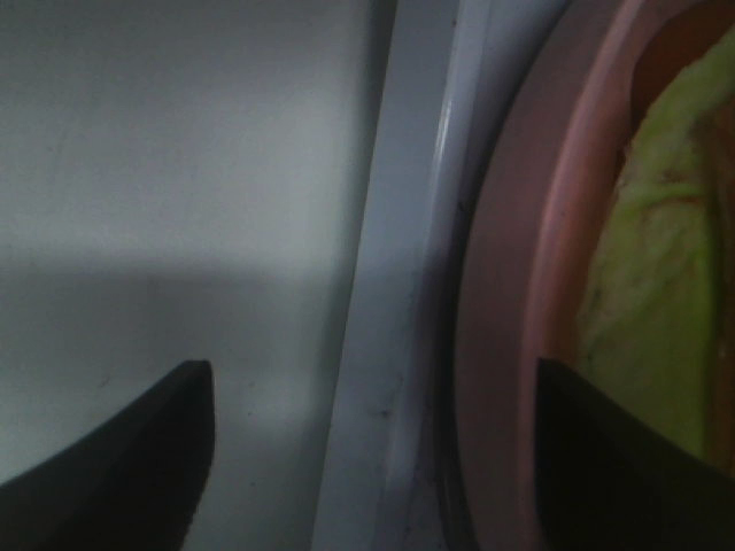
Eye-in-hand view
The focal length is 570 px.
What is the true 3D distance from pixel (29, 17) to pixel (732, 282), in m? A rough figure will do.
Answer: 0.16 meters
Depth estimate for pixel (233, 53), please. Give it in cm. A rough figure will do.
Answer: 15 centimeters
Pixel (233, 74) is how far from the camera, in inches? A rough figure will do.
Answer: 6 inches
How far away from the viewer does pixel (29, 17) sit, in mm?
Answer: 126 millimeters
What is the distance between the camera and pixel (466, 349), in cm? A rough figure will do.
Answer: 10 centimeters
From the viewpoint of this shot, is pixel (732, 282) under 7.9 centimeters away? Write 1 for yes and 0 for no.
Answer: 0
